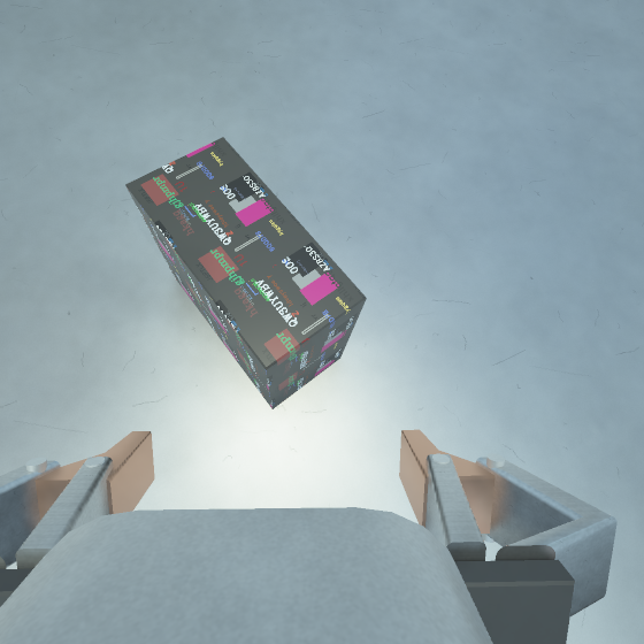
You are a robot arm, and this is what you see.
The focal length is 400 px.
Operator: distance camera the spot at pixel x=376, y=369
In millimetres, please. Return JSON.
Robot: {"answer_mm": 266}
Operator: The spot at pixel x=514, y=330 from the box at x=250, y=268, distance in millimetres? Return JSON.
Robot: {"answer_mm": 202}
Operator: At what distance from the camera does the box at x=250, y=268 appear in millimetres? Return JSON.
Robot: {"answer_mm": 180}
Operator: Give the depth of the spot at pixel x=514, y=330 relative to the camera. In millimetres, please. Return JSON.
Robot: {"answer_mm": 285}
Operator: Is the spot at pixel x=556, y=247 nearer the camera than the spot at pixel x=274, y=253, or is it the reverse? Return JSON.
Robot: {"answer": "spot at pixel x=274, y=253"}
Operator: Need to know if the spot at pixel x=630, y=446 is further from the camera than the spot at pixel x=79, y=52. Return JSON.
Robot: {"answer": false}
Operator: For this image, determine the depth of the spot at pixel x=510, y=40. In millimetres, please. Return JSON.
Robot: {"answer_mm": 410}
